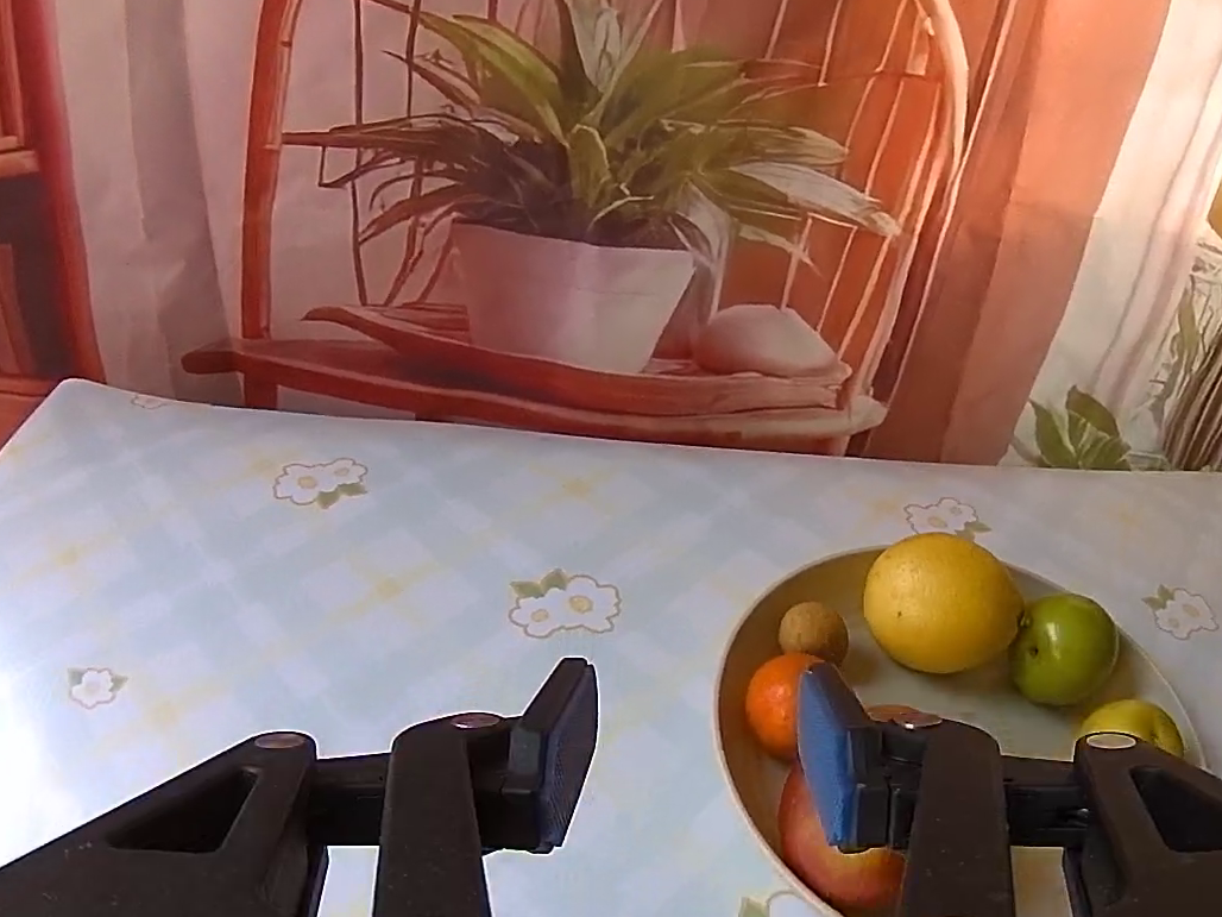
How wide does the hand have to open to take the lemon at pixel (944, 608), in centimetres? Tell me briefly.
To fit around the lemon at pixel (944, 608), the fingers should spread 6 cm.
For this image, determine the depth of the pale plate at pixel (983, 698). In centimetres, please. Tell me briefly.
Along the camera's viewing axis, the pale plate at pixel (983, 698) is 34 cm out.
